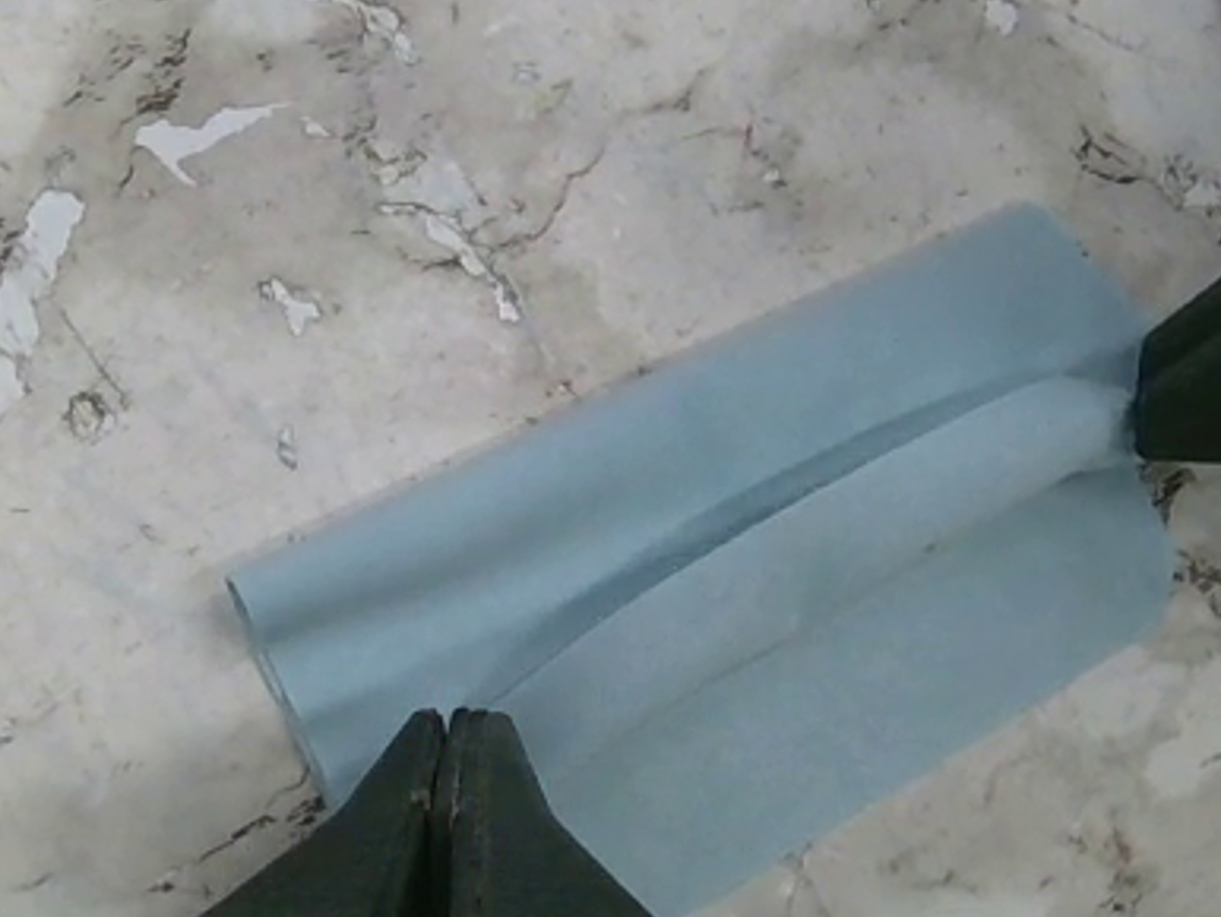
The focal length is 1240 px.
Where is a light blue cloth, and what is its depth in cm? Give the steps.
Pixel: (776, 570)
Opposite edges: (646, 376), (854, 810)
Size in the image = √((854 − 646)² + (810 − 376)²) = 481 px
True size ≈ 6.9 cm
Depth = focal length × true size / size in the image = 1240 × 6.9 / 481 = 17.8 cm
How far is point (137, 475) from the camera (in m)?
0.158
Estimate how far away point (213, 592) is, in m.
0.159
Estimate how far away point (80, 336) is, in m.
0.157
